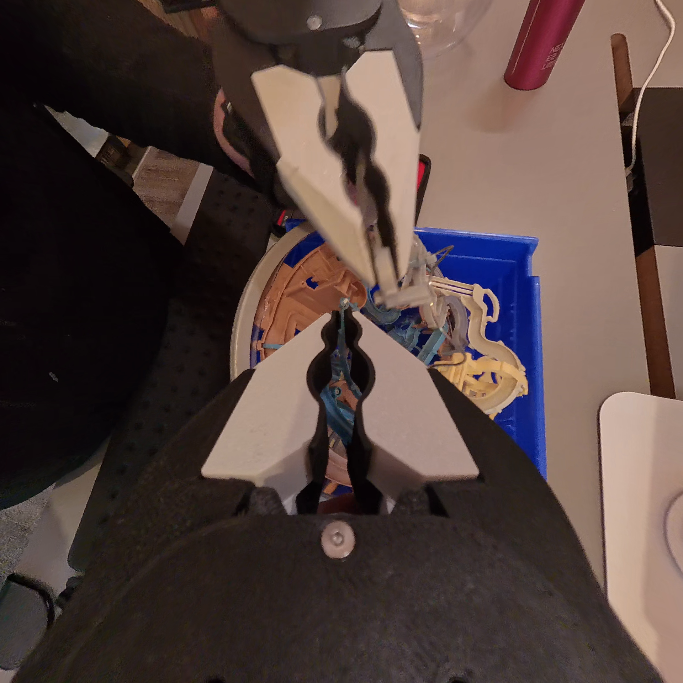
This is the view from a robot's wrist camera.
Tell me how far into the scene the blue bin at x=517, y=258 sits, measured from the camera. Use a full sentence.
The camera sees the blue bin at x=517, y=258 at a depth of 24.2 cm.
What's the depth to point x=494, y=190? Use a full sentence.
Point x=494, y=190 appears at a camera distance of 36.6 cm.
When you look at this picture and think about how far things are from the camera, which would you say is nearer, point x=81, y=121 or point x=31, y=616? Use a full sentence.
Out of point x=81, y=121 and point x=31, y=616, closest to the camera is point x=31, y=616.
Depth of point x=198, y=207 from the viewer? Use a full sentence.
From where the picture was taken, point x=198, y=207 is about 41.3 cm away.
Straight-line distance, point x=218, y=616 to the blue bin at x=517, y=258? Use a full sentence.
The actual distance between point x=218, y=616 and the blue bin at x=517, y=258 is close to 28.3 cm.
How much distance separates the camera from point x=554, y=358? Use a full sentence.
The depth at point x=554, y=358 is 29.3 cm.
Find the distance between point x=252, y=240 and the camera. Use a full sentence.
Point x=252, y=240 sits 36.7 cm from the camera.
